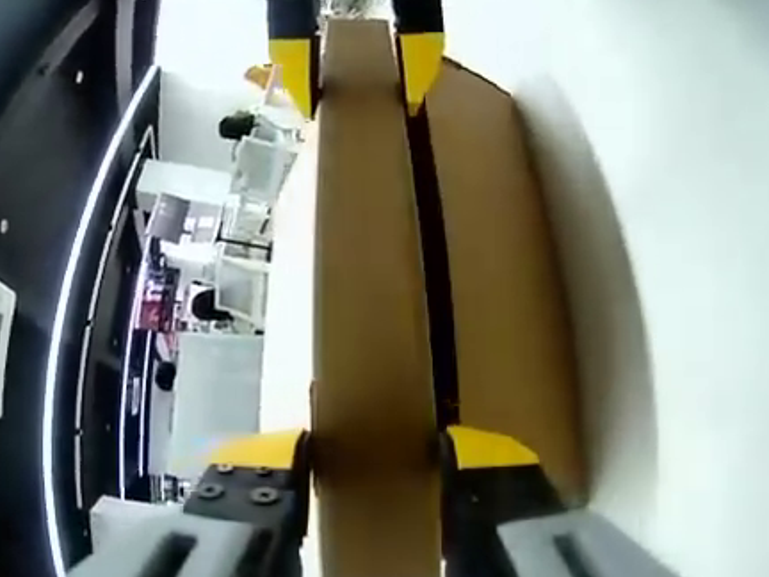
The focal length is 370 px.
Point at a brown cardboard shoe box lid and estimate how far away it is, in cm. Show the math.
Pixel: (367, 280)
Edges: (314, 309), (426, 303)
Size in pixels = sqrt((426 - 314)**2 + (309 - 303)**2) = 112 px
Physical size ~ 4.0 cm
Distance from the camera = focal length * physical size / size in pixels = 370 * 4.0 / 112 = 13.2 cm
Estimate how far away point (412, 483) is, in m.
0.108
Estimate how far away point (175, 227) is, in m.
3.361
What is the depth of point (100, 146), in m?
3.664
